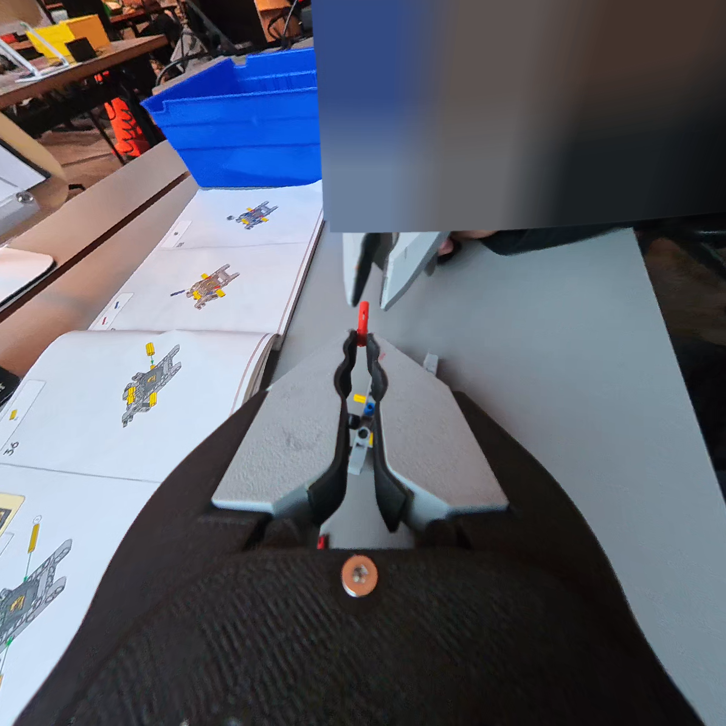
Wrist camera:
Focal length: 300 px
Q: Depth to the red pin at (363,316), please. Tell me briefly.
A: About 15.2cm.
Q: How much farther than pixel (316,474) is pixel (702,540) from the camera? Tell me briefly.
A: by 7.0cm
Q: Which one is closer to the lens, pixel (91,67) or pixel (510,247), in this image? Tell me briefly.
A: Pixel (510,247), by the look of it.
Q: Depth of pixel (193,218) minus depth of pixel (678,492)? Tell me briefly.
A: 23.2cm farther.
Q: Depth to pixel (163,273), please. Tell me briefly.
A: 32.0cm, roughly.
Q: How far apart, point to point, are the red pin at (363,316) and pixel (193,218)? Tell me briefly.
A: I get 35.5cm.
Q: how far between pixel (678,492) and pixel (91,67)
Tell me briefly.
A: Best guess: 216.5cm.
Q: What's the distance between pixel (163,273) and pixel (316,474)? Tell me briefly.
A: Straight line: 34.1cm.
